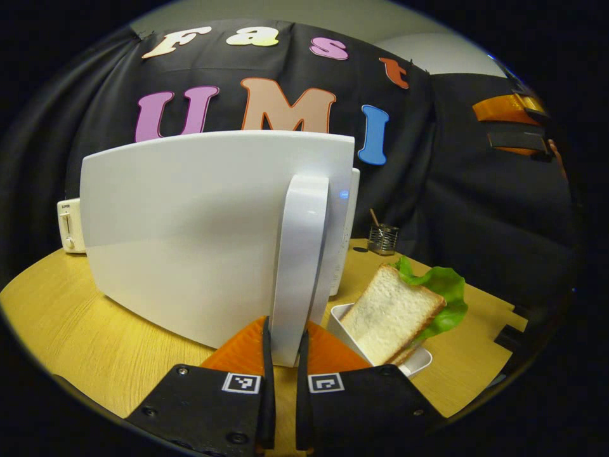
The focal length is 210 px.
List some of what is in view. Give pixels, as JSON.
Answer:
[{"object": "wooden table", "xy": [85, 336]}, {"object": "white toaster-like box", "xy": [68, 225]}, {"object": "small white dish", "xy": [416, 365]}]

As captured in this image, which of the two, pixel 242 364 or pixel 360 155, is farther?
pixel 360 155

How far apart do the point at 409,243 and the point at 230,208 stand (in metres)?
0.97

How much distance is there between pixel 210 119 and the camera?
49.9cm

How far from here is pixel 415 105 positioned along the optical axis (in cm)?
72.3

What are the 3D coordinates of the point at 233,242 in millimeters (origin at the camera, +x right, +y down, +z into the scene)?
(-47, 10, 126)

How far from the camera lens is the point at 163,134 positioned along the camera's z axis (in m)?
0.47

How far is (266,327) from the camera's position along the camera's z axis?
115mm

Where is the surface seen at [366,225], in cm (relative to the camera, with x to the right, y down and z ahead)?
(24.6, -1.3, 77.9)

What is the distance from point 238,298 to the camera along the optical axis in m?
0.14

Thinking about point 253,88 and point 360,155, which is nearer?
point 253,88

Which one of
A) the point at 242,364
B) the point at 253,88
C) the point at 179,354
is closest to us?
the point at 242,364

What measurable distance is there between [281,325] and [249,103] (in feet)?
2.19

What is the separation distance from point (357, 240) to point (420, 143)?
61.4 centimetres

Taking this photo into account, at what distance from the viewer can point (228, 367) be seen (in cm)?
7.0

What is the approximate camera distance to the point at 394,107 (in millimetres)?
698

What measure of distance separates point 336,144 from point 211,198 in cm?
8.7

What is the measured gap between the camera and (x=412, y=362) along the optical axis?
0.541ft
